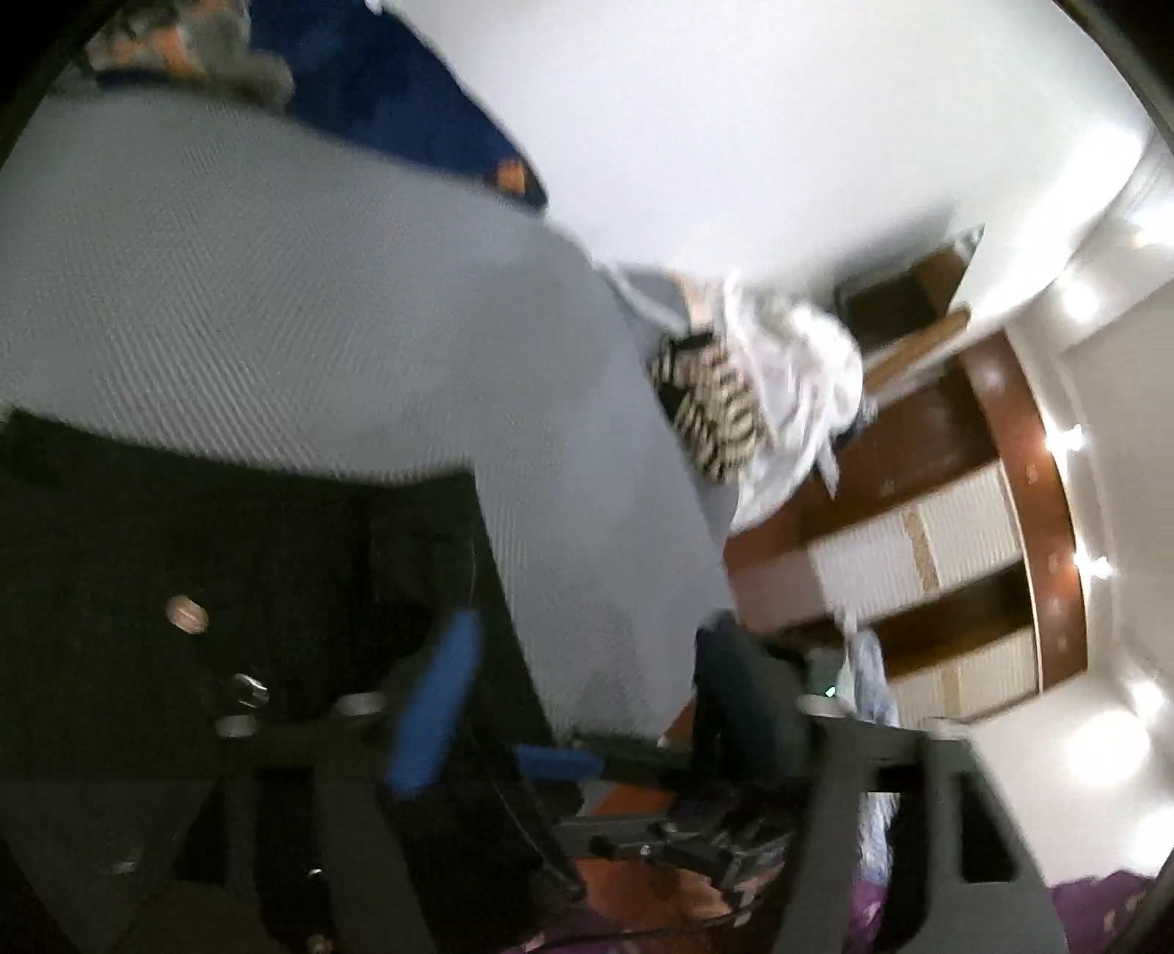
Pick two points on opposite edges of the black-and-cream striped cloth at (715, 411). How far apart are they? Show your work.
Real size ≈ 25.9 cm
Edge pixels: (674, 340), (745, 464)
Size in pixels = √((745 − 674)² + (464 − 340)²) = 143 px
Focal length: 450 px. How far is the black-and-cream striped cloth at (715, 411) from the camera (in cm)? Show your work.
Depth = focal length × real size ÷ size in pixels = 450 × 25.9 ÷ 143 = 81.5 cm
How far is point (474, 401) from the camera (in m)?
0.300
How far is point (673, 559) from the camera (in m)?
0.441
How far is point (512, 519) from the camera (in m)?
0.285
